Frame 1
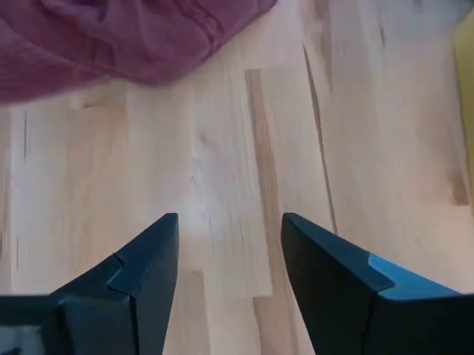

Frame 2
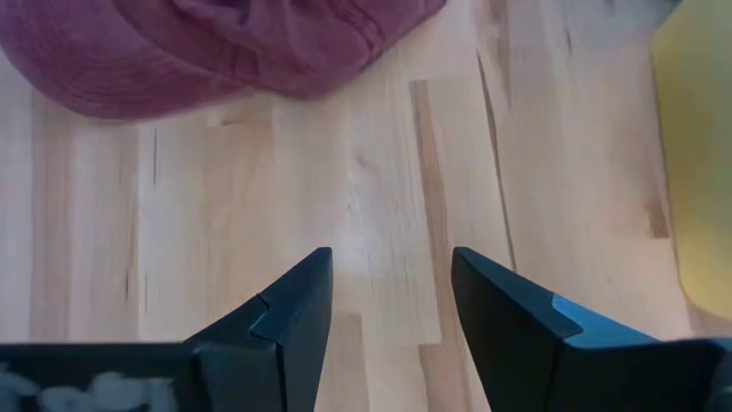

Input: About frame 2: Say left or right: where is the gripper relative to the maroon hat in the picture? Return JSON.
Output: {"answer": "right"}
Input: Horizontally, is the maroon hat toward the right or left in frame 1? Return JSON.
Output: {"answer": "left"}
